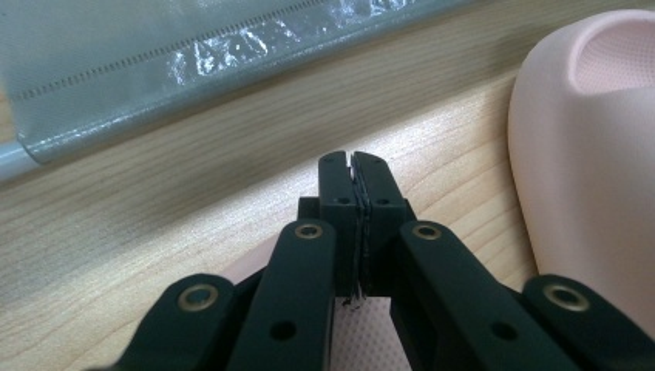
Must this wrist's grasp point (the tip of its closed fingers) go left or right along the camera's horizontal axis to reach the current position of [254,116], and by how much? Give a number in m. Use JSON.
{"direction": "left", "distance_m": 0.036}

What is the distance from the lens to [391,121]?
0.150 metres

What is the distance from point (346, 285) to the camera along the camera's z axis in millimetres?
86

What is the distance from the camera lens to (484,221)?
14.4cm

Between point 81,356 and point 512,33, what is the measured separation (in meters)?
0.234

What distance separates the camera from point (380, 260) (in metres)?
0.085

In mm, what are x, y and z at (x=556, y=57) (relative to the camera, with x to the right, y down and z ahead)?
(91, -51, 132)

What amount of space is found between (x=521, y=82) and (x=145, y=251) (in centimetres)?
16.7

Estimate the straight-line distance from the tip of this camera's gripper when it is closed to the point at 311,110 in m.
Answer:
0.048

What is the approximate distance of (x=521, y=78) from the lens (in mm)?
146

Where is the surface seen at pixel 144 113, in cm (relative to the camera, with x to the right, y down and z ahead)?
(-7.2, -2.8, 13.1)

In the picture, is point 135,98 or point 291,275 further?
point 135,98

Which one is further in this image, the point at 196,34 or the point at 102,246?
the point at 196,34

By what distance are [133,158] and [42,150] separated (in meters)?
0.030

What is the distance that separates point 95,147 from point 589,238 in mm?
184

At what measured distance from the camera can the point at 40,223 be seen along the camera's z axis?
11.7 cm

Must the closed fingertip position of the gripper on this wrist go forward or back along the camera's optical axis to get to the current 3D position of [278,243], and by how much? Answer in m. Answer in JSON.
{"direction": "back", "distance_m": 0.034}

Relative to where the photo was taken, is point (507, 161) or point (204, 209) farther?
point (507, 161)

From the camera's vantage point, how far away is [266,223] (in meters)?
0.130

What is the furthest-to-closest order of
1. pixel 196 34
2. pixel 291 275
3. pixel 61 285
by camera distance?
1. pixel 196 34
2. pixel 61 285
3. pixel 291 275

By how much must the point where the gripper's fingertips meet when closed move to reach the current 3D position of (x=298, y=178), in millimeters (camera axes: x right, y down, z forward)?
(-16, 2, 29)

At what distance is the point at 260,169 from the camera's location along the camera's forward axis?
0.443 ft

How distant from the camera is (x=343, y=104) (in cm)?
14.9

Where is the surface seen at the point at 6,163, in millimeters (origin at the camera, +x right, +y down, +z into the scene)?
(-113, -8, 117)

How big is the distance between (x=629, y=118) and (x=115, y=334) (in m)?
0.185

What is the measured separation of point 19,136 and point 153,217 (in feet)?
0.181

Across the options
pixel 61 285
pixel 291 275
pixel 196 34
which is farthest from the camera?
pixel 196 34
